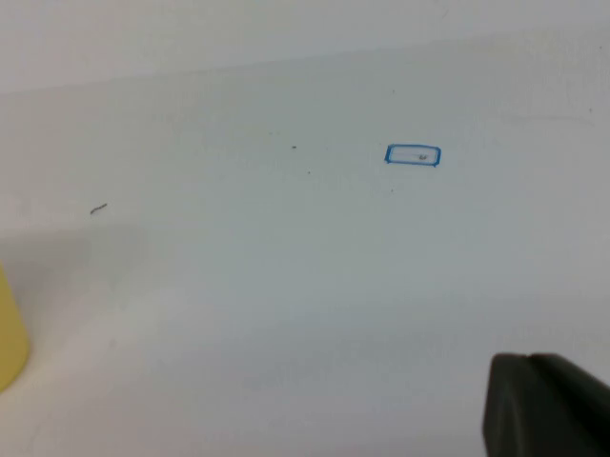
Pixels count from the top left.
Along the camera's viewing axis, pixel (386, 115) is 452 millimetres out.
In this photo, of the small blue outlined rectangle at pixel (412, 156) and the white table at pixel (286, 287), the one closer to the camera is the white table.
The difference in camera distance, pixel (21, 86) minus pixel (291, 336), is 231 millimetres.
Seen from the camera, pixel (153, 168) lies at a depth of 425 millimetres.
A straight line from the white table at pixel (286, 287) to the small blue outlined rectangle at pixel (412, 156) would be 148 millimetres long.
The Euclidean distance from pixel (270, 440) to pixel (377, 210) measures 166 millimetres.
